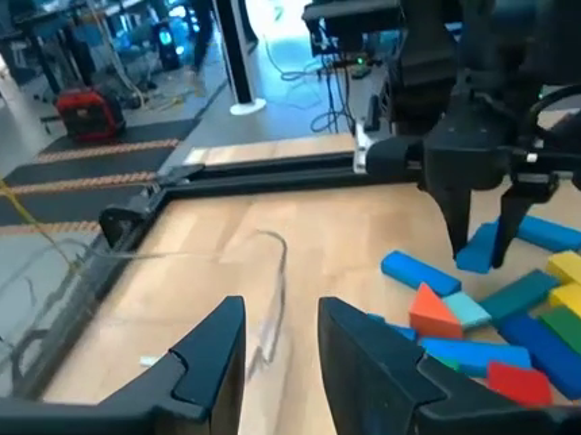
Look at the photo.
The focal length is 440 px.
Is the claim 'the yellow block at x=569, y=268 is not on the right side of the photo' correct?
no
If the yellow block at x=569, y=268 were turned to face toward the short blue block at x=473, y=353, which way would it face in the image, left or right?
left
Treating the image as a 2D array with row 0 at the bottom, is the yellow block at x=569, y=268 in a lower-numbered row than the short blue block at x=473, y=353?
no
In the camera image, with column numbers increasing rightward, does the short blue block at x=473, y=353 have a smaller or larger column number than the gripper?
larger
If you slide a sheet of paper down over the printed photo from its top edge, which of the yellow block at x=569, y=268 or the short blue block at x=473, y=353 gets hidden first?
the yellow block
